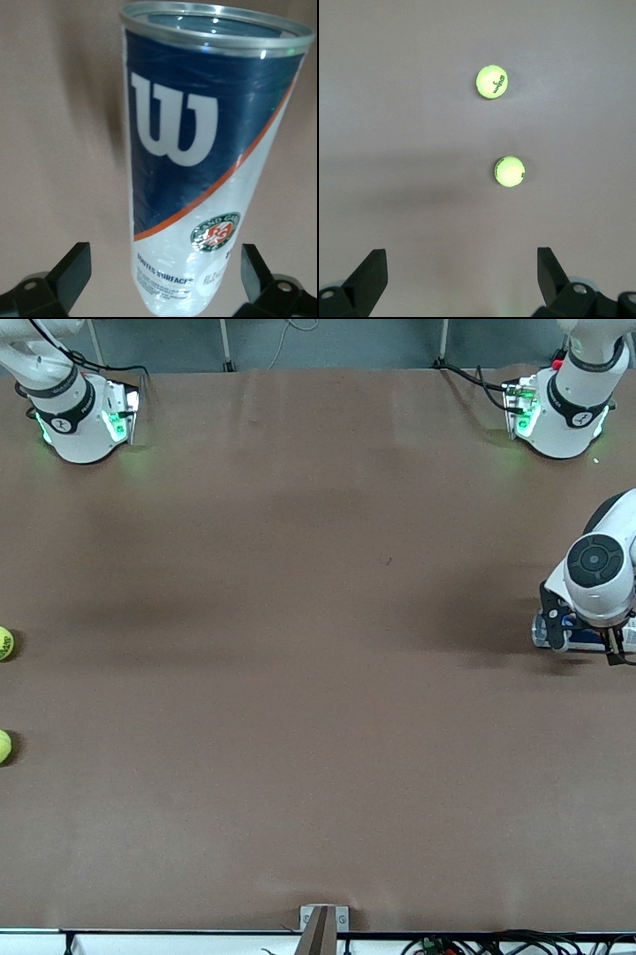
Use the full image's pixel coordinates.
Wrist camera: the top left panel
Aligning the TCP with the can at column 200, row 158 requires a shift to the right.
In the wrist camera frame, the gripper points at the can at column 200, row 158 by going up.
